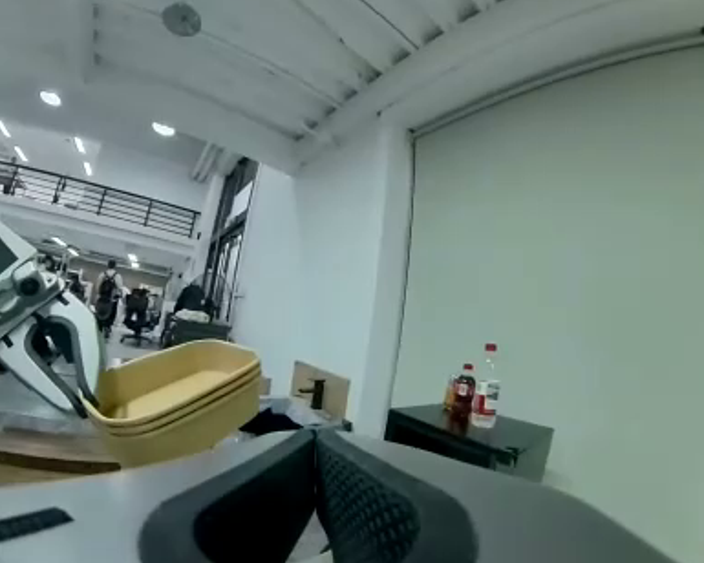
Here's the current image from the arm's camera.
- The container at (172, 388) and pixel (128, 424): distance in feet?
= 0.4
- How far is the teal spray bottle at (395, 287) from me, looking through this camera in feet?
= Not in this picture.
